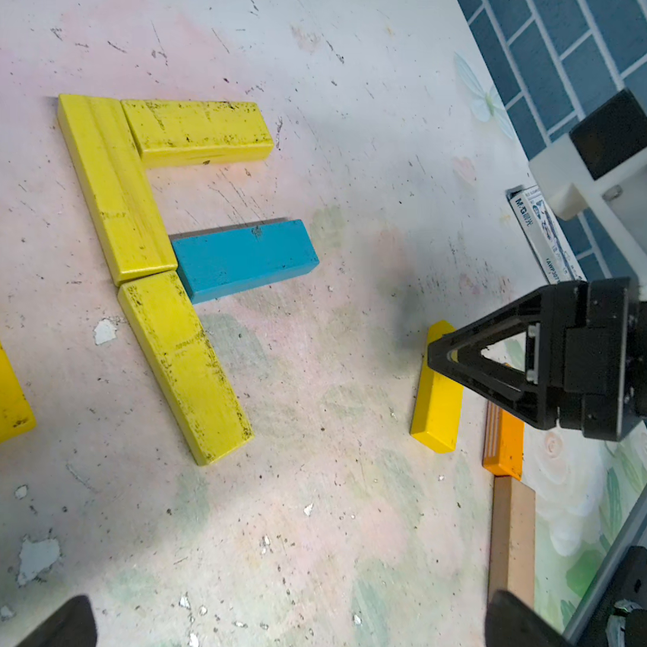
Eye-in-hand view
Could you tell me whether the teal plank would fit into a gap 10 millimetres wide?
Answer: No.
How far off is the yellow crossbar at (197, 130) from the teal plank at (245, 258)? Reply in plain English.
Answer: A string stretched from the teal plank to the yellow crossbar would measure 75 millimetres.
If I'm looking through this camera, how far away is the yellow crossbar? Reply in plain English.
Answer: From where the picture was taken, the yellow crossbar is about 227 millimetres away.
